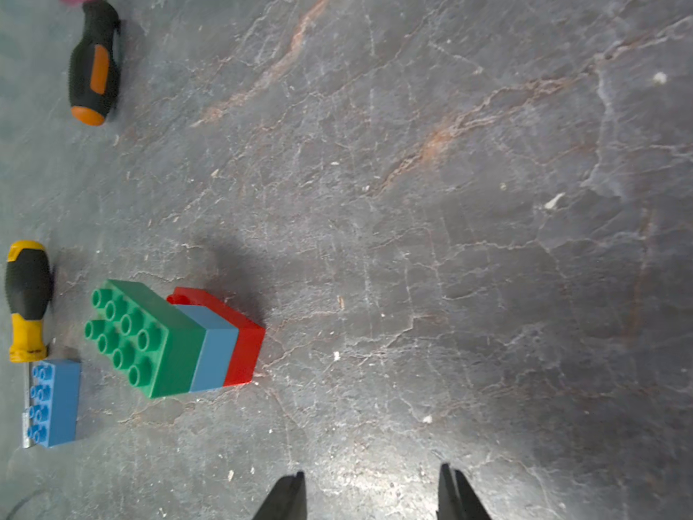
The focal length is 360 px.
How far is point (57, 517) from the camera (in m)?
0.332
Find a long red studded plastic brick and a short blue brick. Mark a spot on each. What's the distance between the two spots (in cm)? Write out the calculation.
Long red studded plastic brick: pixel (186, 296), depth ≈ 20.4 cm
Short blue brick: pixel (54, 374), depth ≈ 30.9 cm
Gap across the image ≈ 17.7 cm
Depth gap = 30.9 - 20.4 = 10.5 cm
Distance = √(gap across the image² + depth gap²) = √(17.7² + 10.5²) = 20.6 cm
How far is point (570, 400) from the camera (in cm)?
14.4
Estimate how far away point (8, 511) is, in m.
0.402
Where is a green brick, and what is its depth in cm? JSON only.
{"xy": [150, 339], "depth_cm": 16.7}
